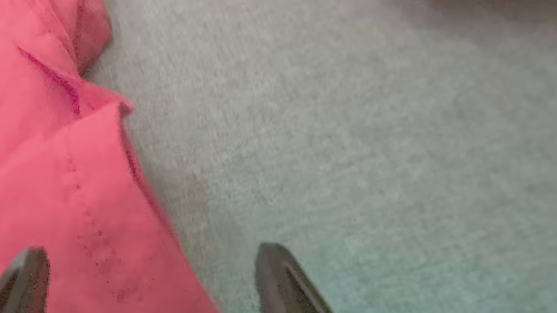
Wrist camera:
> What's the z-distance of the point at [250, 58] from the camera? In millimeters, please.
181
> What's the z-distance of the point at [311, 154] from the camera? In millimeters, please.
149
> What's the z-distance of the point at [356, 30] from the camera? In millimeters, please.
185
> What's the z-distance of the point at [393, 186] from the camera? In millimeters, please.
140
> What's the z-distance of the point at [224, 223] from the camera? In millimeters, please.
134
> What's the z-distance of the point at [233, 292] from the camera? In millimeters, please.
121
